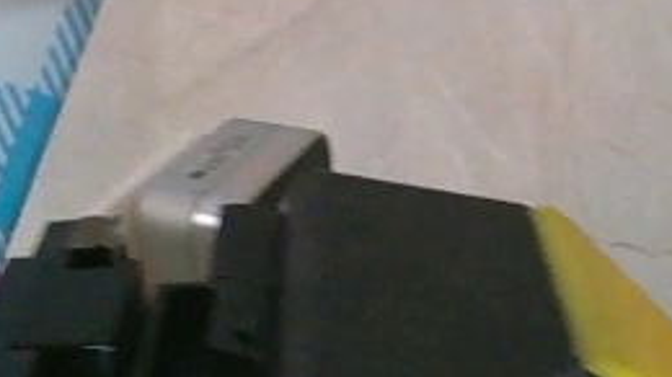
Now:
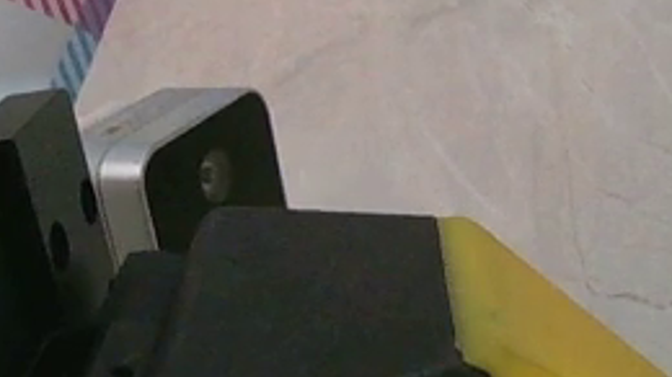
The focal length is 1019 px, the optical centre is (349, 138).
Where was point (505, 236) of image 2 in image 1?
[511, 183]
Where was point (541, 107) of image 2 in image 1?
[549, 61]
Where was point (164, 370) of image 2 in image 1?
moved
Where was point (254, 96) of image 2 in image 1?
moved
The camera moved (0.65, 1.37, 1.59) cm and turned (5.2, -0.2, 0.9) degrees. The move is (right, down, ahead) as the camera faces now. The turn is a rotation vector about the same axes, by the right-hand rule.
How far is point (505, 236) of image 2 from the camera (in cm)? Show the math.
Match in image 1: (511, 183)
Lens distortion: small
Without the rotation = (511, 183) rotated by (-5.2, 0.2, -0.9) degrees = (517, 274)
Shift in y = 274 - 236 = 38 px
Pixels from centre = 274 - 138 = 136 px
Depth = (focal length * move down - pixels from centre * move ahead) / shift = (1019 * 1.37 - 136 * 1.59) / 38 = (1396.03 - 216.24) / 38 = 1179.79 / 38 = 31.0 cm
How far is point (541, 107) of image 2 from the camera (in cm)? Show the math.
Match in image 1: (549, 61)
Lens distortion: small
Without the rotation = (549, 61) rotated by (-5.2, 0.2, -0.9) degrees = (552, 150)
Shift in y = 150 - 107 = 43 px
Pixels from centre = 150 - 138 = 12 px
Depth = (focal length * move down - pixels from centre * move ahead) / shift = (1019 * 1.37 - 12 * 1.59) / 43 = (1396.03 - 19.08) / 43 = 1376.95 / 43 = 32.0 cm
